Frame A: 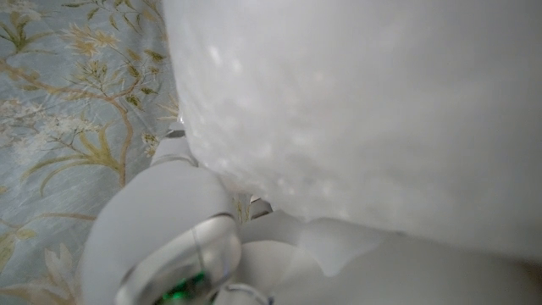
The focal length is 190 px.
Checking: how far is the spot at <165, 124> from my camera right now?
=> 18.3 inches
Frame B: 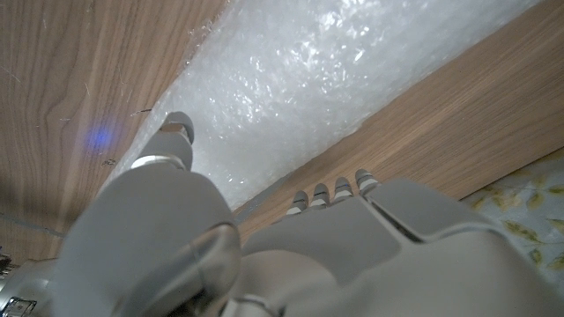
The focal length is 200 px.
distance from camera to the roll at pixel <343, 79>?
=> 4.2 inches
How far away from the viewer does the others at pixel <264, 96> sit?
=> 4.5 inches
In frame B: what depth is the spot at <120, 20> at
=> 7.6 inches
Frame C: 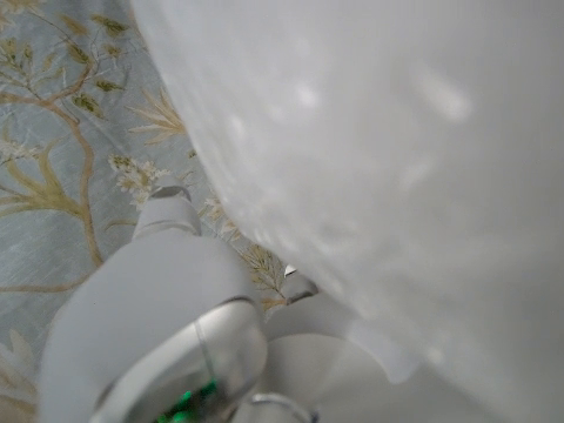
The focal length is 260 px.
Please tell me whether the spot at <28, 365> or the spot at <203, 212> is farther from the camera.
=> the spot at <203, 212>
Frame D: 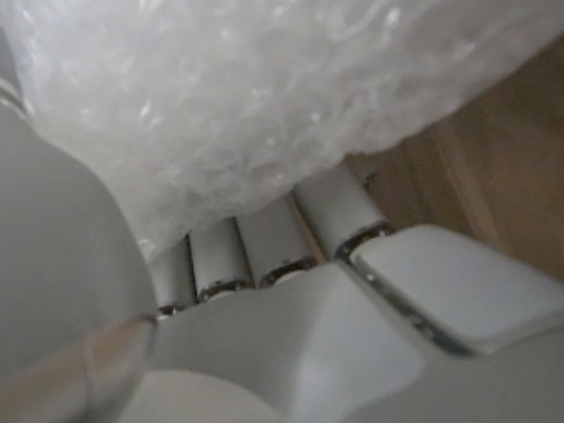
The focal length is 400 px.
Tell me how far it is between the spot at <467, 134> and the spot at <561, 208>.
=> 2.0 inches
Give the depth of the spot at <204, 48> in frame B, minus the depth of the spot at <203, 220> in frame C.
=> -12.1 inches
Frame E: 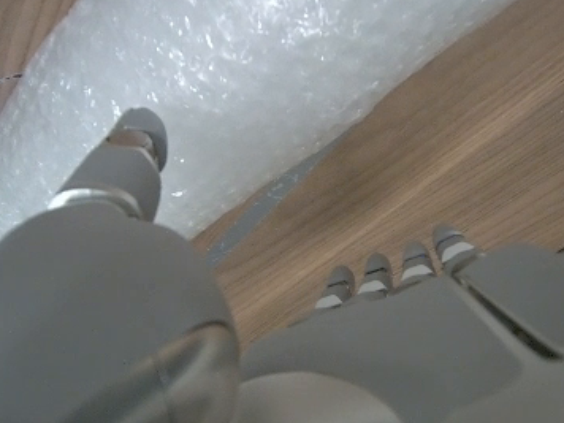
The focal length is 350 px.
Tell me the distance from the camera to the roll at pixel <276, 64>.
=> 5.2 inches
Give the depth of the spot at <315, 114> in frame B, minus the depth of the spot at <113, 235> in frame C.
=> -10.1 inches
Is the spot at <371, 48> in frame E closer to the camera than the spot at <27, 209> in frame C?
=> yes
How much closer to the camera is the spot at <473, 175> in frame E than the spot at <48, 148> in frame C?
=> 3.0 inches
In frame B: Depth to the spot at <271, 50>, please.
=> 4.2 inches
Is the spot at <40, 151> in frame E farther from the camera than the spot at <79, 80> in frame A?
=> no
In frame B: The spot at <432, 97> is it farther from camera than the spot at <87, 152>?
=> no
